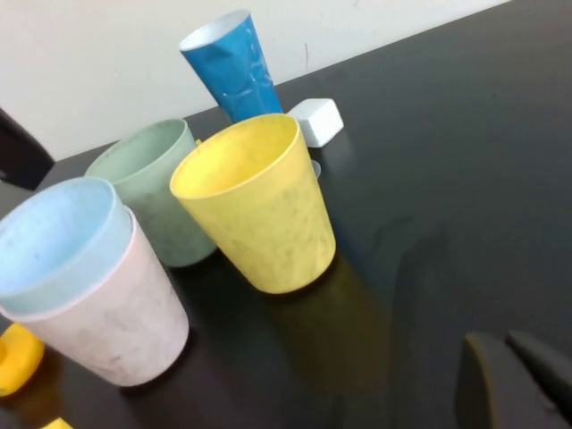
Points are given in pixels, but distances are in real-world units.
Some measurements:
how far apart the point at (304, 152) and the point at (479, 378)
It's about 19.5 cm.
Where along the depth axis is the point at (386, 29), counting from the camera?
53.4 cm or so.
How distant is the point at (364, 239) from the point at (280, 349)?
It's about 8.2 cm.
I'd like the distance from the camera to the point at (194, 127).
58.2 cm or so.
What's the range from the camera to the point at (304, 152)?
Roughly 28.0 cm.
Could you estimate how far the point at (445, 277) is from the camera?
I'd estimate 26.6 cm.
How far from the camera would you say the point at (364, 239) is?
31.3 cm, roughly.
